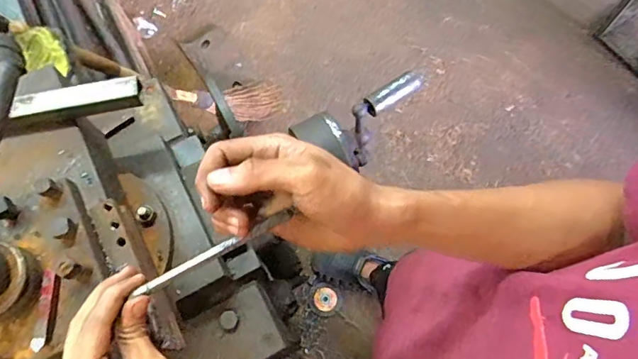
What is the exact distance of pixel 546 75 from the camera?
1.644m

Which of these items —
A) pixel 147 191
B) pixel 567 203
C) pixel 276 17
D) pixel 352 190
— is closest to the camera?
pixel 352 190

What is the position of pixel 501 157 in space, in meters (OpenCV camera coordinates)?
(0.603, -0.071, 1.570)

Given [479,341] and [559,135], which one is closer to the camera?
[479,341]

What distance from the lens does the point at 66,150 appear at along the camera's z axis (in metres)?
0.514

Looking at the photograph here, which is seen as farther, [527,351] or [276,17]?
[276,17]

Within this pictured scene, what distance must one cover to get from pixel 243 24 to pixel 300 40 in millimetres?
219

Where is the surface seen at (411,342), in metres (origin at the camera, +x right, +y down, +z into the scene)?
(0.107, 0.188, 0.548)

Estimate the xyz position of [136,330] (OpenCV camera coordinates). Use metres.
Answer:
(-0.124, 0.103, 0.323)

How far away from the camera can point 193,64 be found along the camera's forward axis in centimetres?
173.6

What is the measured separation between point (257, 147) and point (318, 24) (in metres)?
1.544

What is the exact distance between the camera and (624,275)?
0.280 meters

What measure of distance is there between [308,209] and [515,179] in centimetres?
141.6

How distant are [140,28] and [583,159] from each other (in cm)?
161.3

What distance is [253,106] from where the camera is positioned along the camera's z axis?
1.539m

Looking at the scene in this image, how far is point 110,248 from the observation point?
411 millimetres

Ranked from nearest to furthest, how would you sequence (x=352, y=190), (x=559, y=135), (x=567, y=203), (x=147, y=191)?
(x=352, y=190) → (x=567, y=203) → (x=147, y=191) → (x=559, y=135)

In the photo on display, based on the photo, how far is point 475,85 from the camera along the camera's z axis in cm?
165.6

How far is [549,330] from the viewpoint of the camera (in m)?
0.314

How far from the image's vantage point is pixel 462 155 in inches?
62.11

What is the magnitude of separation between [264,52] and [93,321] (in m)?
1.459

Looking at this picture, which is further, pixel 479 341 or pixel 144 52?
pixel 144 52

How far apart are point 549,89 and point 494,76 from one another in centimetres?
19.1
